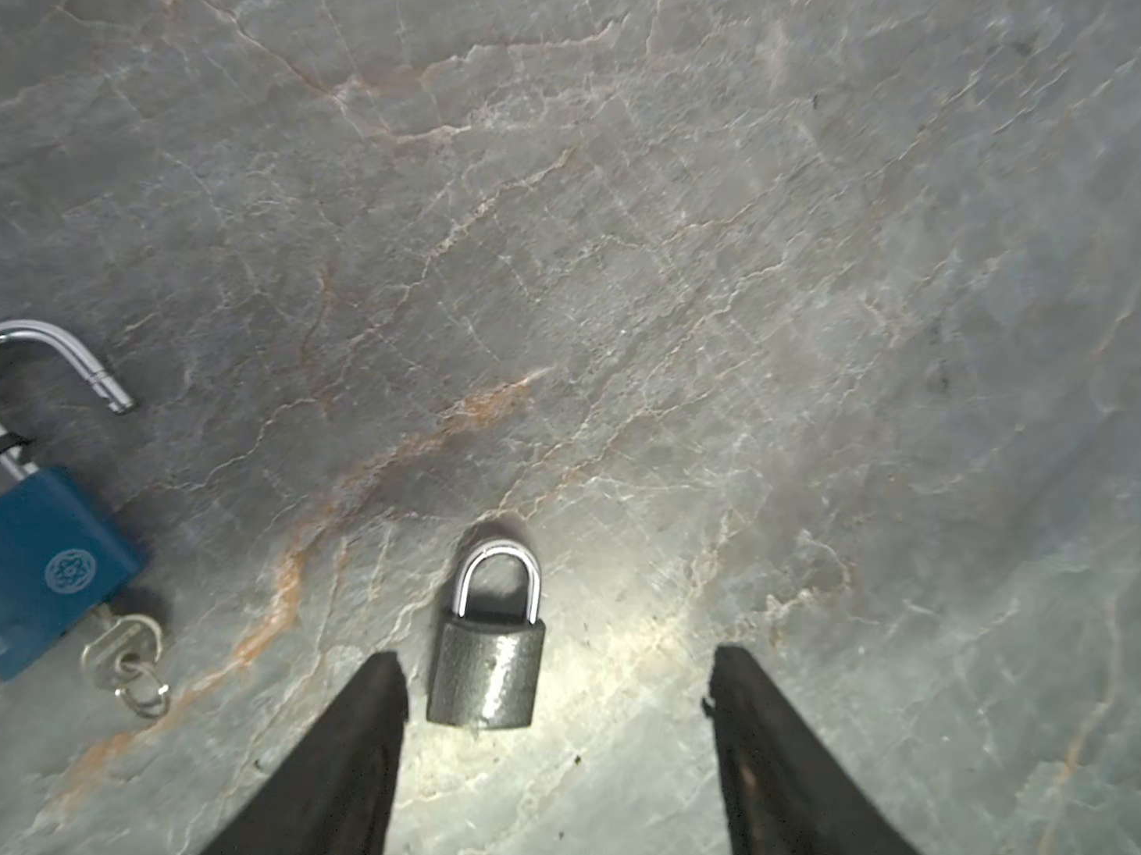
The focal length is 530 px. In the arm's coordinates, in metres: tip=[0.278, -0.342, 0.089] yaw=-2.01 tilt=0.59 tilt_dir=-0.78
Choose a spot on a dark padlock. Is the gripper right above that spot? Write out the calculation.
Dark padlock: pixel (485, 682)
Spot straight below the gripper: (493, 576)
Offset right in the image ≈ -0.003 m
Offset up in the image ≈ -0.026 m
Image right, in the arm's axes = (cos(yaw), sin(yaw)) = (cos(-2.01), sin(-2.01)) = (-0.425, -0.905)
Image up, in the arm's axes = (-sin(yaw), cos(yaw)) = (0.905, -0.425)
Move = offset right * image right + offset up * image up = -0.003 * (-0.425, -0.905) + (-0.026) * (0.905, -0.425) = (-0.022, 0.014) m
Goal = tip + move = (0.278, -0.342) + (-0.022, 0.014) = (0.256, -0.328) m
Distance to move = sqrt((-0.022)^2 + 0.014^2) = 0.026 m
Lined up (within 0.02 m)? 0.026 >= 0.02, so no
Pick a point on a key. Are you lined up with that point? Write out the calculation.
Key: pixel (120, 657)
Spot straight below the gripper: (493, 576)
Offset right in the image ≈ -0.100 m
Offset up in the image ≈ -0.013 m
Image right, in the arm's axes = (cos(yaw), sin(yaw)) = (cos(-2.01), sin(-2.01)) = (-0.425, -0.905)
Image up, in the arm's axes = (-sin(yaw), cos(yaw)) = (0.905, -0.425)
Move = offset right * image right + offset up * image up = -0.100 * (-0.425, -0.905) + (-0.013) * (0.905, -0.425) = (0.031, 0.096) m
Goal = tip + move = (0.278, -0.342) + (0.031, 0.096) = (0.309, -0.246) m
Distance to move = sqrt(0.031^2 + 0.096^2) = 0.101 m
Lined up (within 0.02 m)? 0.101 >= 0.02, so no
